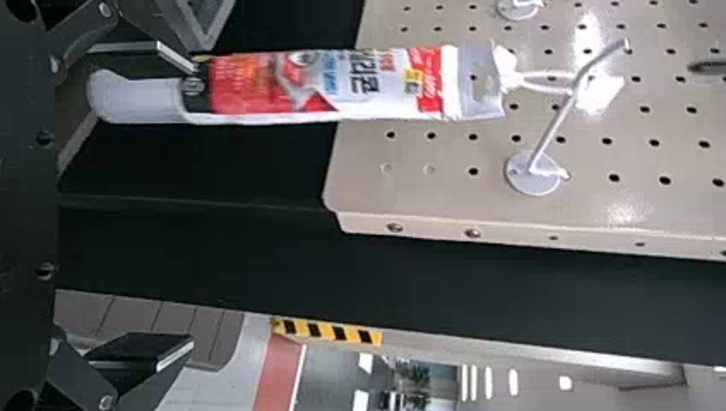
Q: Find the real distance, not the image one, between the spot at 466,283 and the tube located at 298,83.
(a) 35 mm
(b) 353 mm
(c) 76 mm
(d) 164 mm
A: d
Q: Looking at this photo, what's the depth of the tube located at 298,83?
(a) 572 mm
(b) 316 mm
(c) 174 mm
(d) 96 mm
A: c
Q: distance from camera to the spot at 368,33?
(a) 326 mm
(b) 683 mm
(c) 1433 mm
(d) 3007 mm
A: a
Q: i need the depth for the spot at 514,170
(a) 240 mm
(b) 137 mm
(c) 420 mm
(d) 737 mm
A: a
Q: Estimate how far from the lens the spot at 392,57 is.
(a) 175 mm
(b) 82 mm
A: a
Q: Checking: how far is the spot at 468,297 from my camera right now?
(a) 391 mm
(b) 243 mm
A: b
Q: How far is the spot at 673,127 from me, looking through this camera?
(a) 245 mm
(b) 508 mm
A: a
